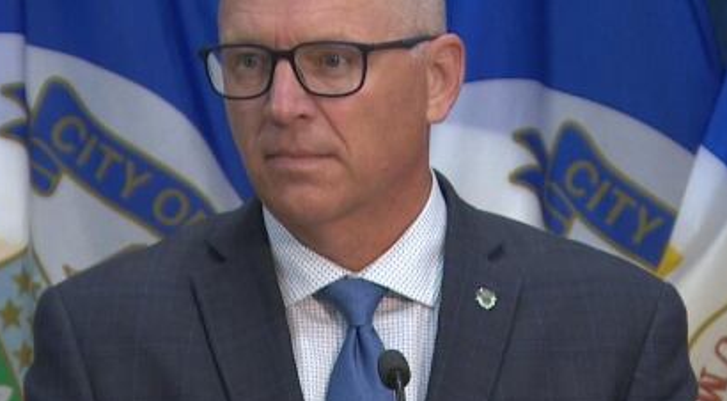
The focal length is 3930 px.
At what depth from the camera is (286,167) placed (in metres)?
3.91

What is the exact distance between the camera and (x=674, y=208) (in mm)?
6842

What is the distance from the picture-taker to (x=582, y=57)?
22.0 ft

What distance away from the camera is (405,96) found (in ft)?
13.4

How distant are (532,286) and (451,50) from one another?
275 mm

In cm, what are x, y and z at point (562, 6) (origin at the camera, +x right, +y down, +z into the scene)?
(34, -33, 669)

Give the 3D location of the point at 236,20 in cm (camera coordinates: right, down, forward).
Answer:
(-13, -18, 394)

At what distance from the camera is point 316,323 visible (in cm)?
410

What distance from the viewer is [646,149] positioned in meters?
6.80

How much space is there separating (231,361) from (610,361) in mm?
394

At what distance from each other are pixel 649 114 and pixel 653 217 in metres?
0.18

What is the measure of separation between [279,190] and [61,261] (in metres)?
2.77

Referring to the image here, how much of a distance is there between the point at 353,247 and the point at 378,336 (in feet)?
0.39

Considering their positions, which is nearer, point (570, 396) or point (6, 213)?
point (570, 396)

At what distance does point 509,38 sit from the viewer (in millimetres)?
6750

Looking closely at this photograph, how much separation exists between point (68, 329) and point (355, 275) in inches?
11.9

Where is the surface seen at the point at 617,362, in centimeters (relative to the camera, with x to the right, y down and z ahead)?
(26, 17, 406)

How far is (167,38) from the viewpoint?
6721mm

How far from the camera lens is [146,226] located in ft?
22.1

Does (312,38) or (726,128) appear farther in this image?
(726,128)

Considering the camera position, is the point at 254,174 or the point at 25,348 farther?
the point at 25,348
